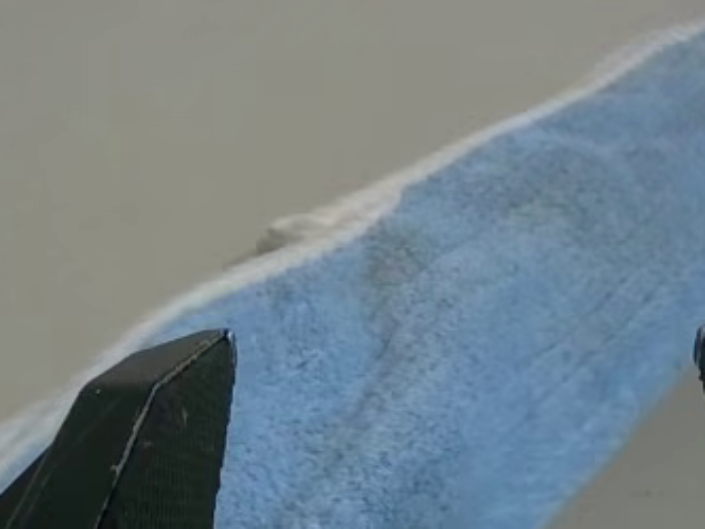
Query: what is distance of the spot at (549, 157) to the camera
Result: 26.5 centimetres
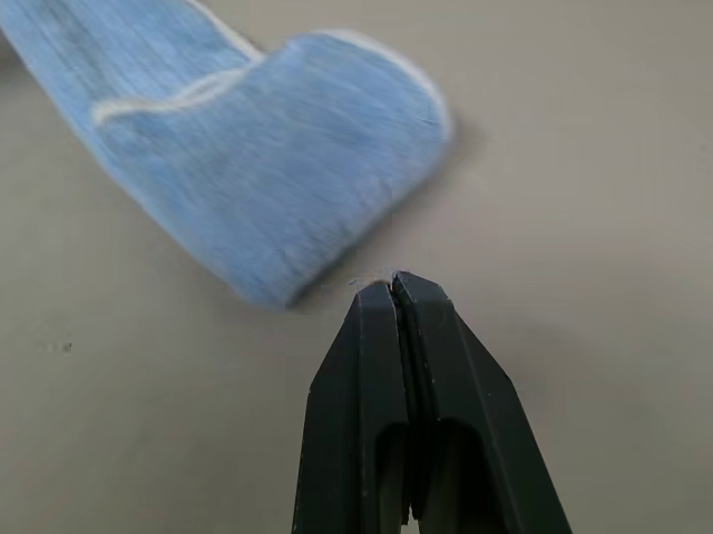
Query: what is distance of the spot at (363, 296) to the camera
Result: 8.4 centimetres
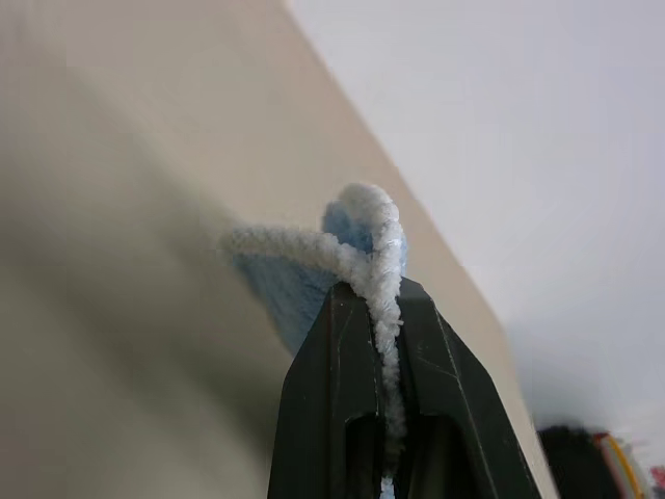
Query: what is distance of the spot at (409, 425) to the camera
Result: 5.9 centimetres
